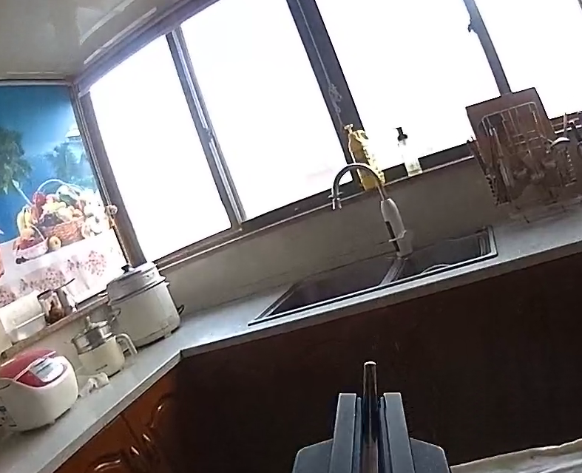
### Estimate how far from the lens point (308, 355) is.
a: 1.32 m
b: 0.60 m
a: 1.32 m

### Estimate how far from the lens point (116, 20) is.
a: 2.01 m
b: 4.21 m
a: 2.01 m

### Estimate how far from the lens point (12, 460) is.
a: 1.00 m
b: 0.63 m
a: 1.00 m

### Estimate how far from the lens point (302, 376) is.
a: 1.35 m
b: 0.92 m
a: 1.35 m

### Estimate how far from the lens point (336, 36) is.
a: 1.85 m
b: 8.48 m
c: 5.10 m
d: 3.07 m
a: 1.85 m

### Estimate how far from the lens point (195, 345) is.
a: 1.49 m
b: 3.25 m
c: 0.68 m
a: 1.49 m

